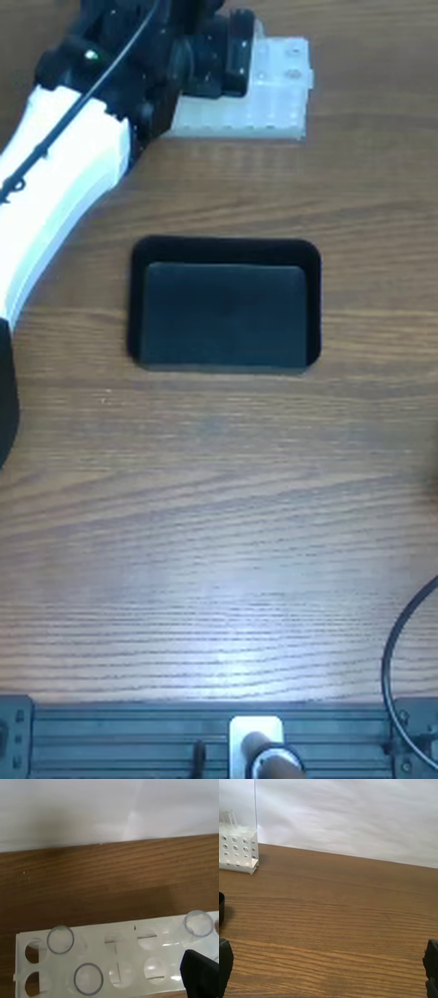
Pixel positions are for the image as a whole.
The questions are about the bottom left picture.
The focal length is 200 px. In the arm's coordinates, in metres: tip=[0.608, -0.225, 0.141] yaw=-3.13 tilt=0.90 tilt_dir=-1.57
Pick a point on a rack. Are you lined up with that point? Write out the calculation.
Rack: pixel (138, 955)
Going straight down, the gripper lands at: (84, 968)
Error right in the picture ≈ 0.041 m
Error up in the picture ≈ 0.010 m
Picture right, in the arm's axes = (cos(yaw), sin(yaw)) = (cos(-3.13), sin(-3.13)) = (-1.000, -0.012)
Picture up, in the arm's axes = (-sin(yaw), cos(yaw)) = (0.012, -1.000)
Move = error right × picture right + error up × picture up = 0.041 × (-1.000, -0.012) + 0.010 × (0.012, -1.000) = (-0.041, -0.010) m
New position = tip + move = (0.608, -0.225) + (-0.041, -0.010) = (0.567, -0.235) m
Length of the move = √((-0.041)² + (-0.010)²) = 0.042 m
Lined up (within 0.02 m)? 0.042 ≥ 0.02, so no
